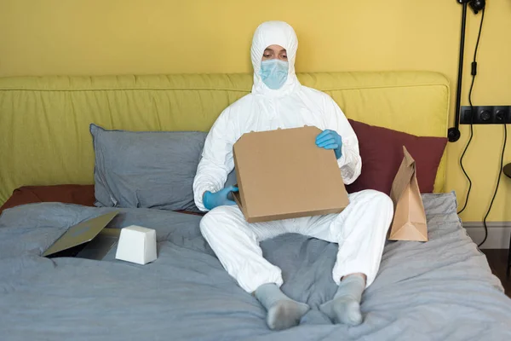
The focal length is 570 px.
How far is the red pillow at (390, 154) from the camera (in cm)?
222.3
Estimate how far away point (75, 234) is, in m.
1.848
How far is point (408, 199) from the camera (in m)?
1.856
